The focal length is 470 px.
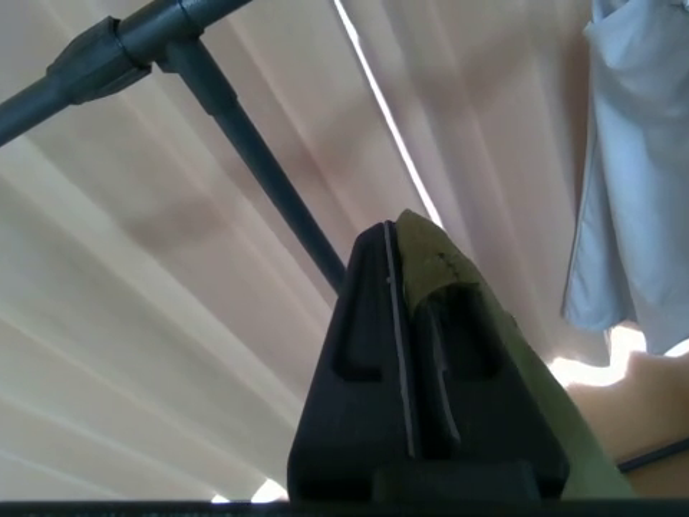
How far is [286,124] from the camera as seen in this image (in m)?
0.65

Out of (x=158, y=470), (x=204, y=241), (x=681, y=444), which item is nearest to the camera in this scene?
(x=204, y=241)

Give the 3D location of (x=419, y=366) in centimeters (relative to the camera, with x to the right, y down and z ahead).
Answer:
(1.4, 2.1, 8.9)

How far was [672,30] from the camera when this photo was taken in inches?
13.80

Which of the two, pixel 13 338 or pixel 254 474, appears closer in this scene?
pixel 13 338

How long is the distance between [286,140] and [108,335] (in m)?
0.48

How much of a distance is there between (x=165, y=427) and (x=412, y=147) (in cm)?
81.9

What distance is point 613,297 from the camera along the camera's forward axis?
0.81 metres

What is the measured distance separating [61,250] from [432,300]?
2.460ft

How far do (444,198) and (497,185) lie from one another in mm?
120

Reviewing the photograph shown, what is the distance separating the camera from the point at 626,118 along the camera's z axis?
1.502 ft

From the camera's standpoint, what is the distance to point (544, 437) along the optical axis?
72 millimetres

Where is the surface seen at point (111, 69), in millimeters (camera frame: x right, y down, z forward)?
(-130, -105, 266)

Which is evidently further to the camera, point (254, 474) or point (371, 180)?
point (254, 474)

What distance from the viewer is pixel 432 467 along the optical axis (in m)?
0.07

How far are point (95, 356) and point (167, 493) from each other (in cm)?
57.8

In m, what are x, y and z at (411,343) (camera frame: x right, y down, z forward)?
(0.013, 0.017, 0.094)

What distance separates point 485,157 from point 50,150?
59.3 centimetres

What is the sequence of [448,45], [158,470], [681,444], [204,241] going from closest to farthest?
[448,45] → [204,241] → [681,444] → [158,470]

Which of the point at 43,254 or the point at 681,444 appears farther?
the point at 681,444

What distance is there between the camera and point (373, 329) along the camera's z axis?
96 mm

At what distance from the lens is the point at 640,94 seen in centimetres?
41.8

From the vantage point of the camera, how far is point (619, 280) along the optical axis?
76.9 cm
